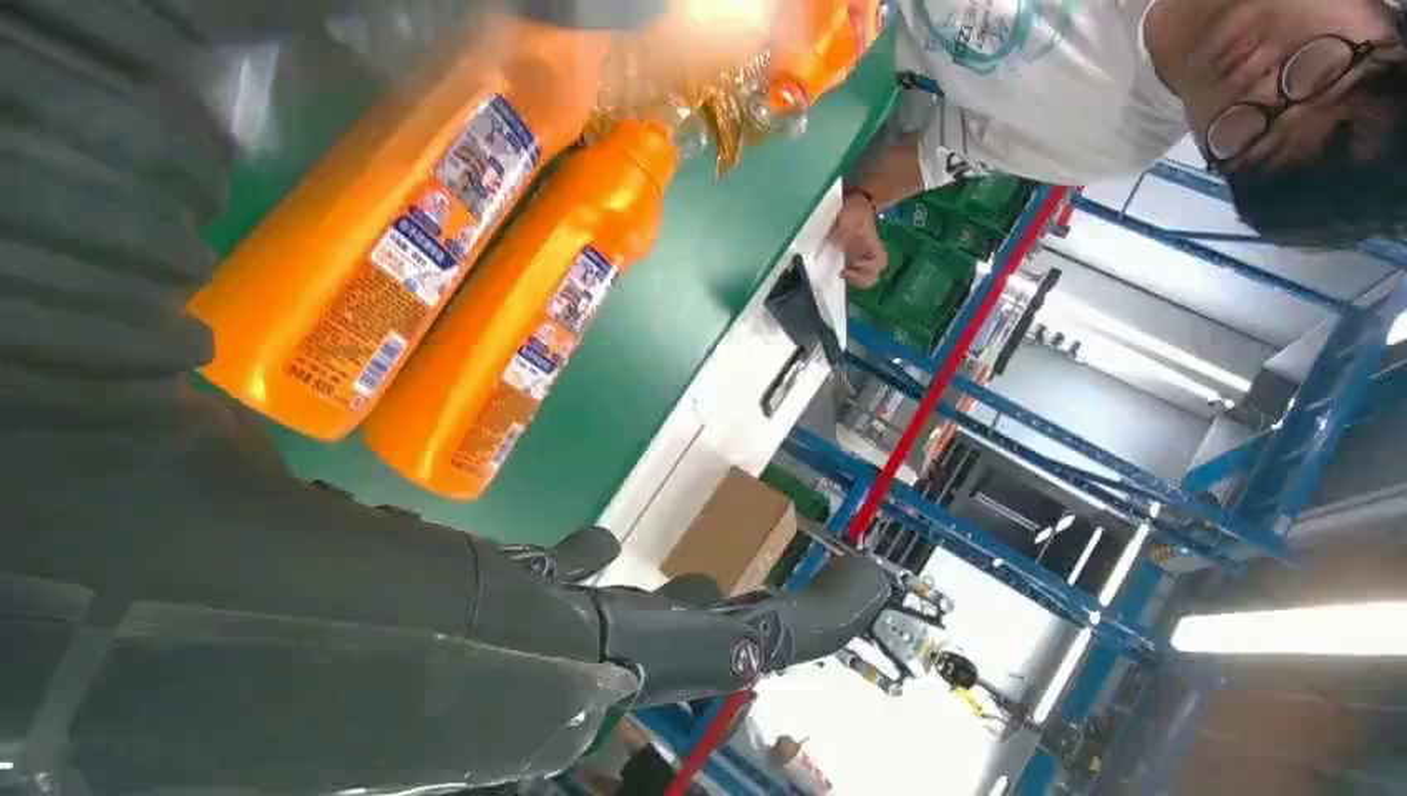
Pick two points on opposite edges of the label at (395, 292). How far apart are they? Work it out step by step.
Actual size ≈ 15.6 cm
Opposite edges: (321, 393), (521, 121)
Apparent size = sqrt((521 - 321)^2 + (393 - 121)^2) = 338 px
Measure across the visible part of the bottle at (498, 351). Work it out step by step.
Actual size ≈ 26.7 cm
Opposite edges: (410, 478), (657, 125)
Apparent size = sqrt((657 - 410)^2 + (478 - 125)^2) = 431 px
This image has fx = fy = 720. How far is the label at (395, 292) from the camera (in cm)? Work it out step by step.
Distance = focal length * actual size / apparent size = 720 * 15.6 / 338 = 33.2 cm
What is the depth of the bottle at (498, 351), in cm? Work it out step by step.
Distance = focal length * actual size / apparent size = 720 * 26.7 / 431 = 44.6 cm
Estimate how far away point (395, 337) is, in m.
0.33
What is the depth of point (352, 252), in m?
0.30
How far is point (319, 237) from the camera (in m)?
0.30
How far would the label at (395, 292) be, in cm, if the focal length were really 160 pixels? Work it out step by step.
Distance = focal length * actual size / apparent size = 160 * 15.6 / 338 = 7.4 cm
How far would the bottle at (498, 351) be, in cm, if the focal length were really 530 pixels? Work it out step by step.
Distance = focal length * actual size / apparent size = 530 * 26.7 / 431 = 32.8 cm
